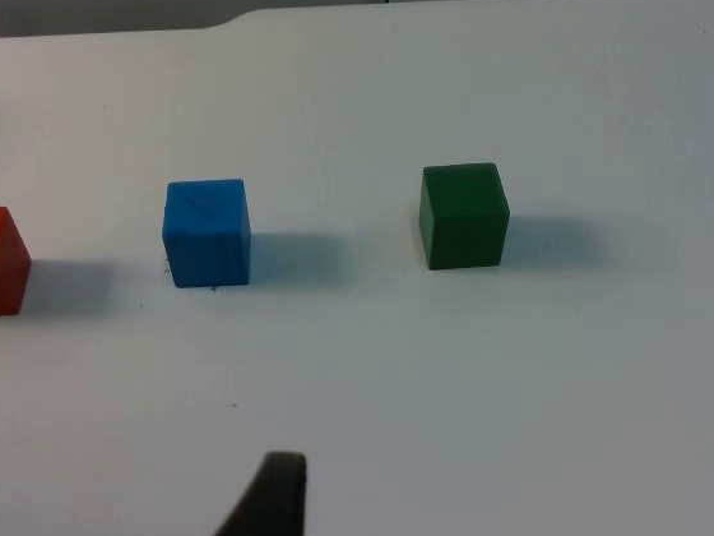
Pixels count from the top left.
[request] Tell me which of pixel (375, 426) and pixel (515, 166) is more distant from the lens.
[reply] pixel (515, 166)
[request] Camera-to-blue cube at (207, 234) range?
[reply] ~47.9 cm
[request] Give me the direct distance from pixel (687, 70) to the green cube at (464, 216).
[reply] ~31.4 cm
